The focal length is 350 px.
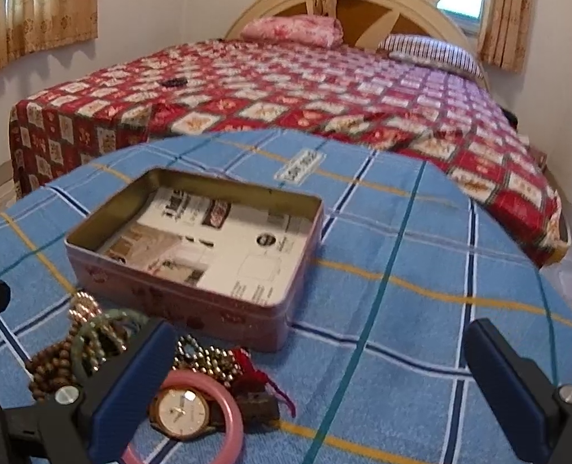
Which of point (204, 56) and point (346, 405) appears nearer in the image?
point (346, 405)

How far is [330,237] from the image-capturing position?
13.84 inches

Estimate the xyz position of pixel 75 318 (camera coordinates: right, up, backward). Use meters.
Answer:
(-0.157, -0.064, -0.216)

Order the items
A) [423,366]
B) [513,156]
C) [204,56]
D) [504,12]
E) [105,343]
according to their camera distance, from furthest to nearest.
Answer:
[504,12] > [204,56] > [513,156] > [423,366] > [105,343]

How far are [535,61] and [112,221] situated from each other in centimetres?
253.9

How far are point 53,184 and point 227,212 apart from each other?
10.21 inches

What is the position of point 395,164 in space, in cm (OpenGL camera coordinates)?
(15.7, 9.8, -47.5)

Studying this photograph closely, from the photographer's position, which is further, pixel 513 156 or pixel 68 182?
pixel 513 156

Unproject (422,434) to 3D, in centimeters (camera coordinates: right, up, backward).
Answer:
(8.1, -12.6, -17.4)

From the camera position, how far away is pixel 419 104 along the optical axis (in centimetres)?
90.6

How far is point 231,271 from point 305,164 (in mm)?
221

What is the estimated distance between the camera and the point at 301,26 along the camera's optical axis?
1.87m

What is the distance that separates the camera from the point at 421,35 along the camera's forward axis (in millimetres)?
1908

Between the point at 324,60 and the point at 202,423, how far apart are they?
1.59 metres

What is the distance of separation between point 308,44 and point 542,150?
1.79 meters

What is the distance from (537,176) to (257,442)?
759 millimetres

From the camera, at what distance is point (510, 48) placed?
1.65m

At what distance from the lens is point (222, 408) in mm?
180

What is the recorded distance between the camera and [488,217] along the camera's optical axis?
1.233 ft

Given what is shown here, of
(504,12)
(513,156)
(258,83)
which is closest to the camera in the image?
(513,156)

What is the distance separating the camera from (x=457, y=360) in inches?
8.78

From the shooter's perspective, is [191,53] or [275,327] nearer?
[275,327]

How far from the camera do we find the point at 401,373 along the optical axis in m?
0.22
